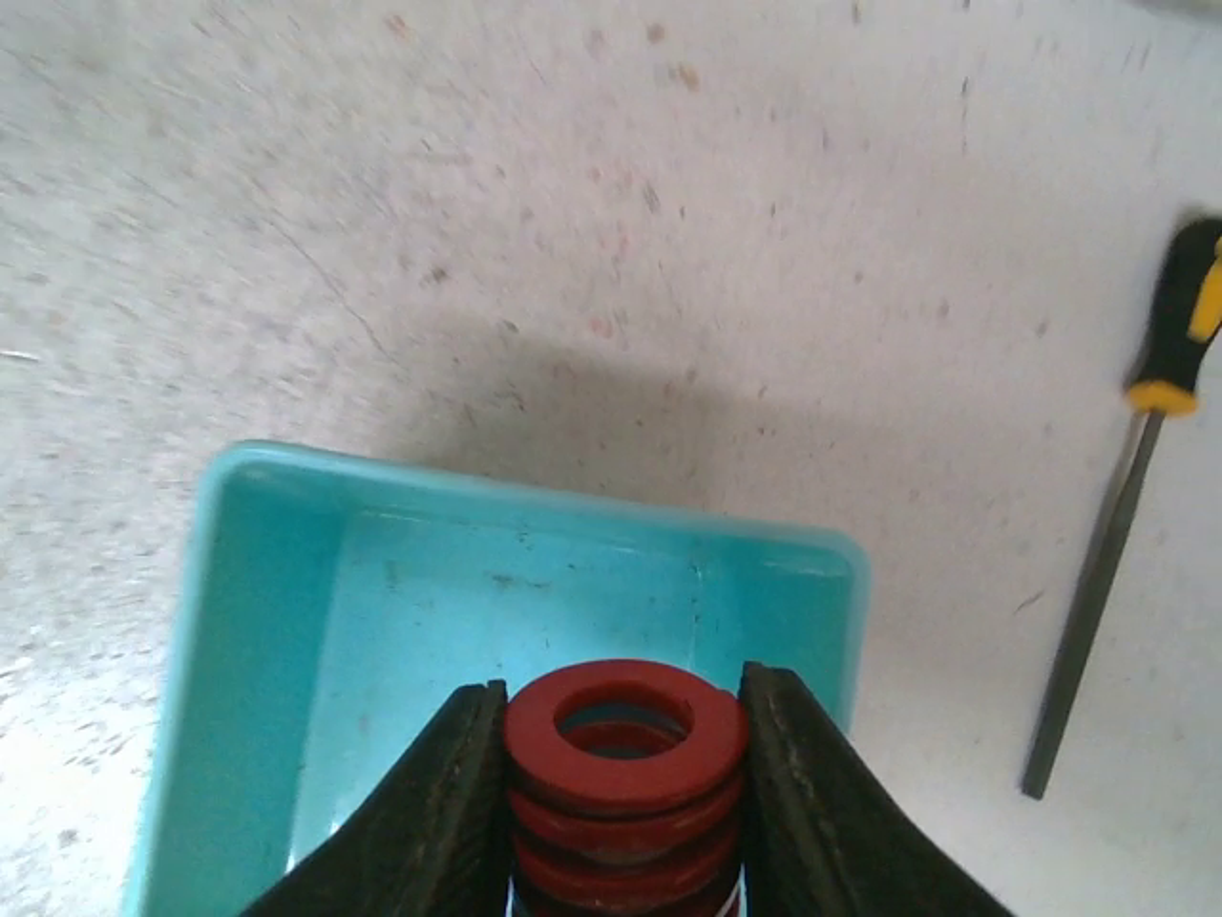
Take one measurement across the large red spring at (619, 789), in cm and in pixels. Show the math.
True size: about 2.5 cm
Edge pixels: (512, 789), (741, 789)
Apparent size = 741 - 512 = 229 px
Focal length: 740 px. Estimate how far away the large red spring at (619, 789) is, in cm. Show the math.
Depth = focal length * true size / apparent size = 740 * 2.5 / 229 = 8.1 cm
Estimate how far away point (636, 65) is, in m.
0.198
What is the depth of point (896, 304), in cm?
20.6
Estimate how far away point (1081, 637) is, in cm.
20.6
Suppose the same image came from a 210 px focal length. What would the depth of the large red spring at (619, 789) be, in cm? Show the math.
Depth = focal length * true size / apparent size = 210 * 2.5 / 229 = 2.3 cm
